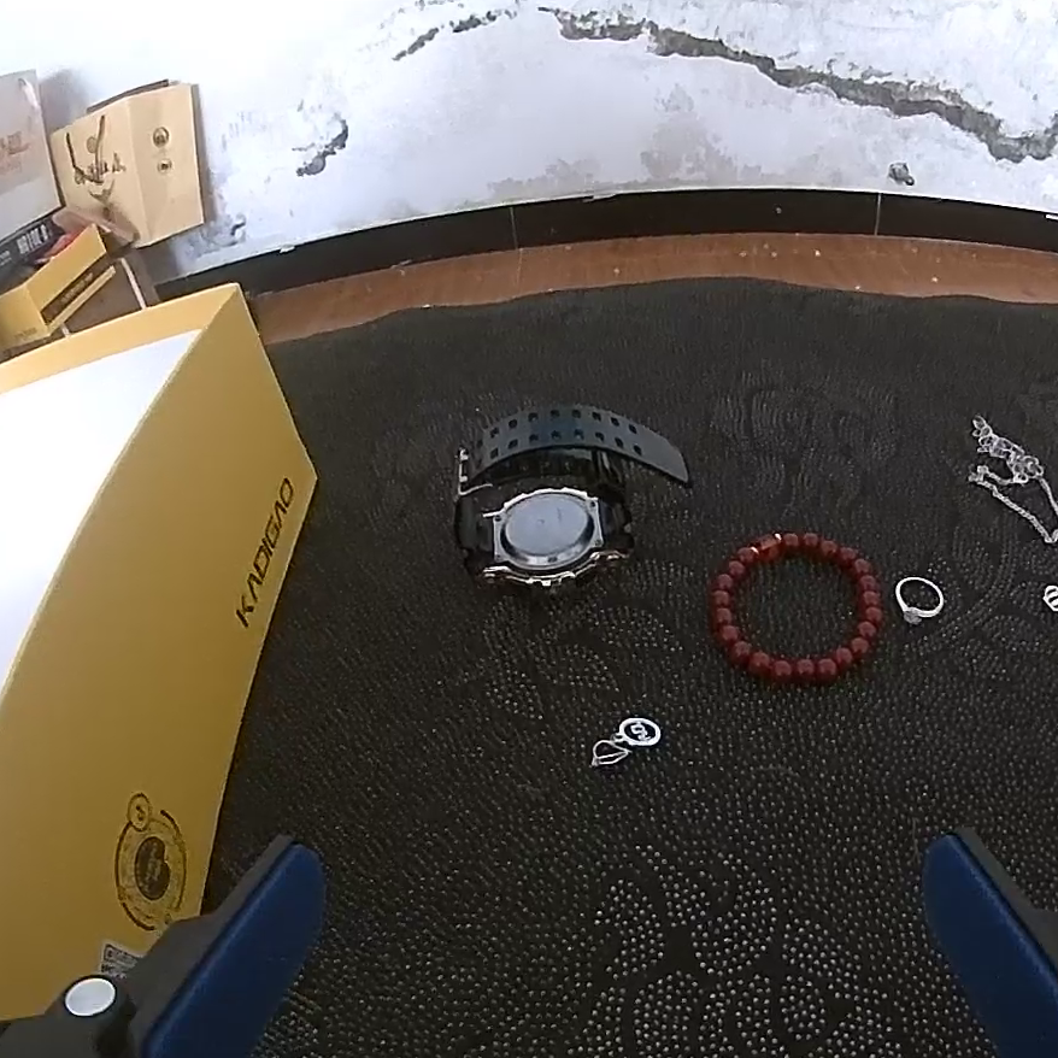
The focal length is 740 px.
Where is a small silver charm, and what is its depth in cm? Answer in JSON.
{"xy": [636, 730], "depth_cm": 23.6}
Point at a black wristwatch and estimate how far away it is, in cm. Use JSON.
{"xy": [542, 512], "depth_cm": 28.0}
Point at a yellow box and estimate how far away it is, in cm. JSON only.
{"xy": [13, 583], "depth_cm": 29.9}
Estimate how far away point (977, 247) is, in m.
1.38
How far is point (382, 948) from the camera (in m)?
0.20
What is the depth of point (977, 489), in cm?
29.7
